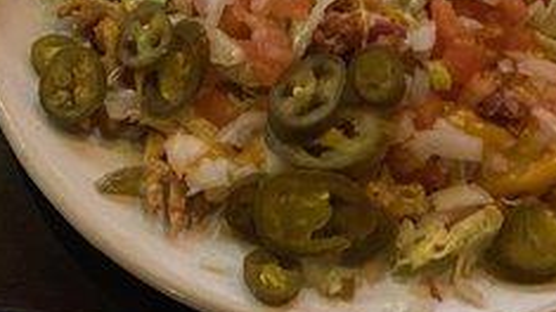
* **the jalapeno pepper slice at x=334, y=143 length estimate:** 4.6 cm
